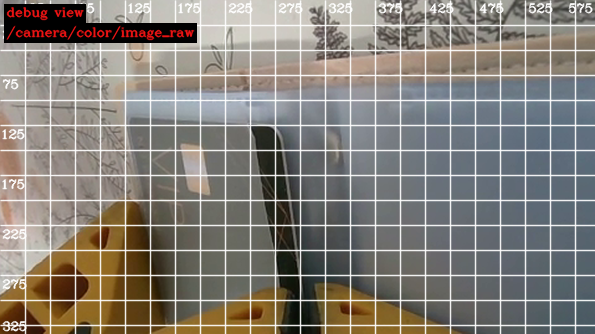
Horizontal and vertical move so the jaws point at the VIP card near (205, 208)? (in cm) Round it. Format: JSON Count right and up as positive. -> {"right_cm": -2, "up_cm": 1}
